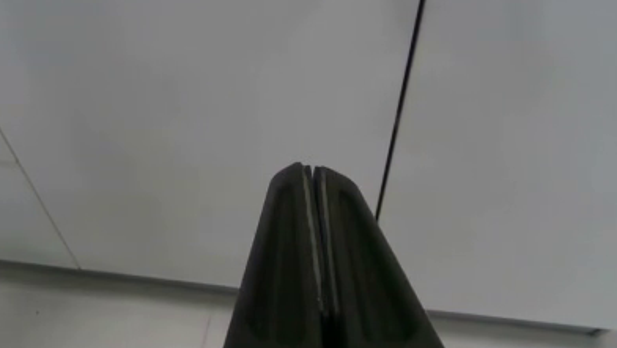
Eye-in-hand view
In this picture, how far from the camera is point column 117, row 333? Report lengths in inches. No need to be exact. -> 29
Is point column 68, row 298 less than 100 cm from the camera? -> Yes
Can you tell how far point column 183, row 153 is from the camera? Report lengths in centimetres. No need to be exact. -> 50
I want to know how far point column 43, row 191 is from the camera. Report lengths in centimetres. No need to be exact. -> 56
